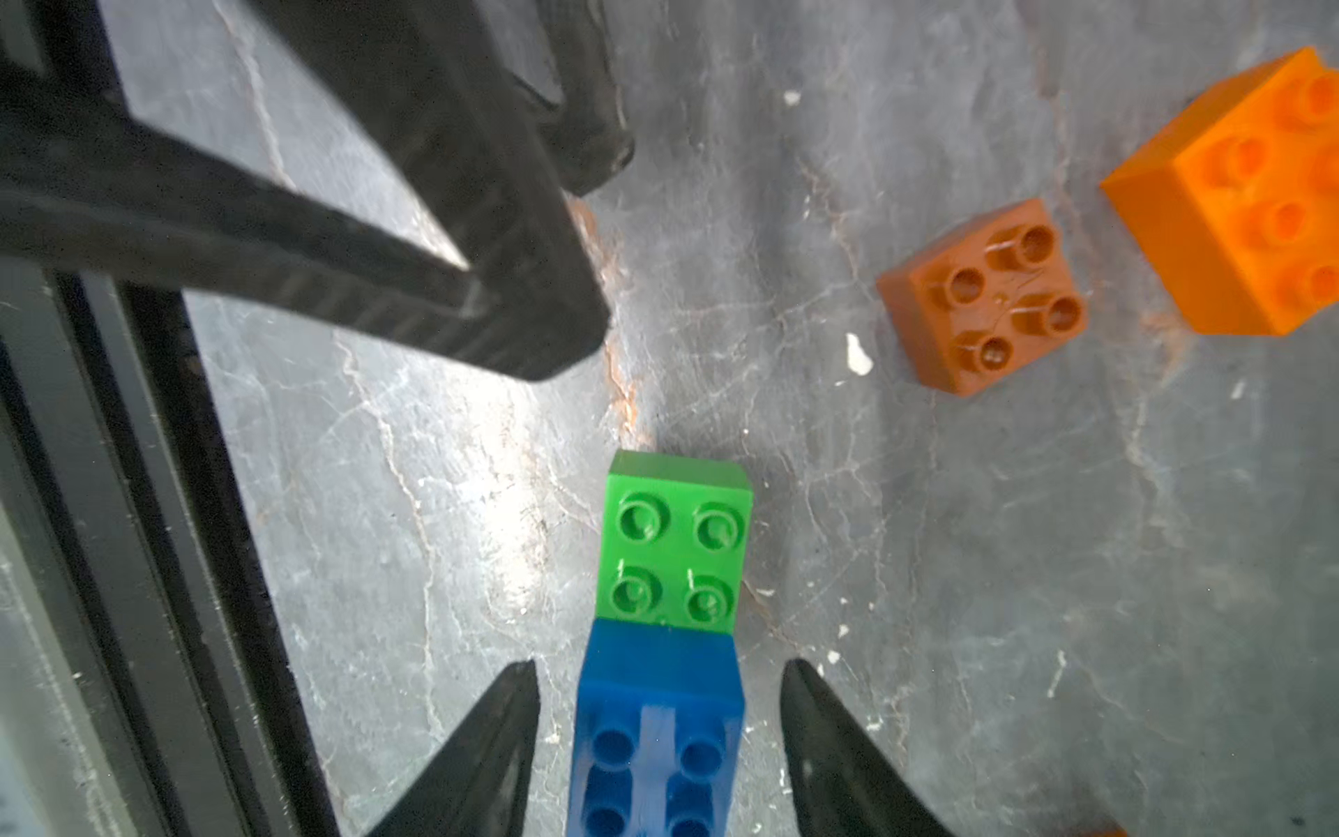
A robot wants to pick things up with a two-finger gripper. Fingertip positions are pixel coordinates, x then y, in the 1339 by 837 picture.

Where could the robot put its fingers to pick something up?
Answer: [[865, 359], [1065, 243]]

